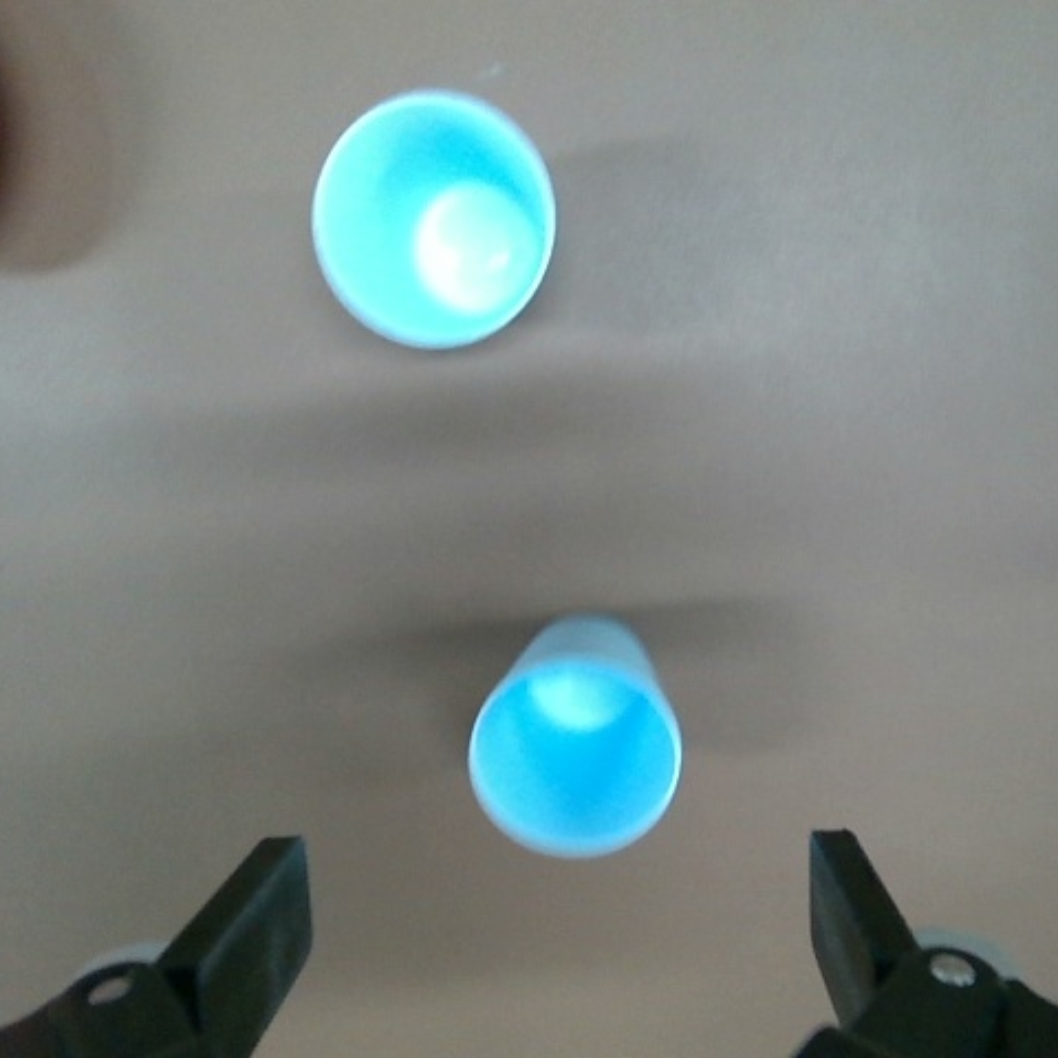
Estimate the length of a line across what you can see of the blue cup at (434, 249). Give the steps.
True span: about 8.5 cm
Edges: (434, 91), (434, 347)
Span in the image = 347 - 91 = 256 px
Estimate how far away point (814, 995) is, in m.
0.430
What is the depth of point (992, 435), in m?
0.362
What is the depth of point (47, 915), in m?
0.427
